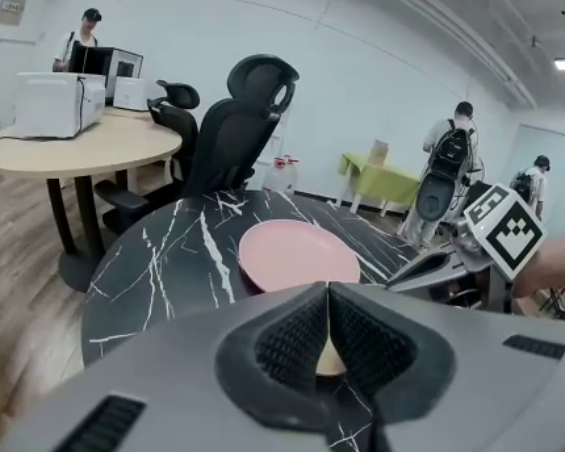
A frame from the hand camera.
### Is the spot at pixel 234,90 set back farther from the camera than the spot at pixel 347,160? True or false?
False

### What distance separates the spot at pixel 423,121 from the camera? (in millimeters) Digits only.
1978

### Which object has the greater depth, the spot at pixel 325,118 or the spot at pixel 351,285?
spot at pixel 325,118

